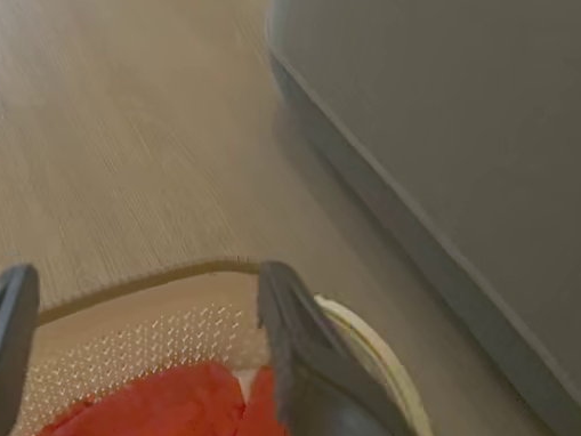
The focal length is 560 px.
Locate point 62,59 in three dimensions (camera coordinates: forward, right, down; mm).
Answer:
(692, -297, -209)

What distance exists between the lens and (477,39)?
0.405m

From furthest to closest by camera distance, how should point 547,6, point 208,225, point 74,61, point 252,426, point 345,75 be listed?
1. point 74,61
2. point 208,225
3. point 345,75
4. point 252,426
5. point 547,6

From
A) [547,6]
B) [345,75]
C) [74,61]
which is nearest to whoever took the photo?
[547,6]

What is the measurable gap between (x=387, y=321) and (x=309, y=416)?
0.496 m

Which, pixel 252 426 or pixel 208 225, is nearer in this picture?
pixel 252 426

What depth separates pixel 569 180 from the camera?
15.10 inches

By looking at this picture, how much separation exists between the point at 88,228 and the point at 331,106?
0.882ft

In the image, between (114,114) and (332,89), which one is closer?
(332,89)

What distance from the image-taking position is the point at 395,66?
46.9 centimetres

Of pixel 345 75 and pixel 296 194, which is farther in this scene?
pixel 296 194

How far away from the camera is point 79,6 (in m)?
0.765

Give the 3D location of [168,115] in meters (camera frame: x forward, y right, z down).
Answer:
(0.669, -0.148, -0.125)

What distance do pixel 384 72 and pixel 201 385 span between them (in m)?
0.290

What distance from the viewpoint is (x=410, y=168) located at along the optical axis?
48.8 centimetres

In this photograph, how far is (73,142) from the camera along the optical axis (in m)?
0.611

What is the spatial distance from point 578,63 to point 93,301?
32.3 centimetres

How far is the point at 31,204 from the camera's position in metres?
0.549

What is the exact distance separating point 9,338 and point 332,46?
474 millimetres

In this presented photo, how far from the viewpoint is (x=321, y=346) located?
8.7cm

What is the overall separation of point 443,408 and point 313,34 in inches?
13.96

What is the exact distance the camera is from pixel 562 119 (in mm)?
376

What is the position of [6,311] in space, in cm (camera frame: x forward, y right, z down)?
(8.5, -4.7, 1.6)
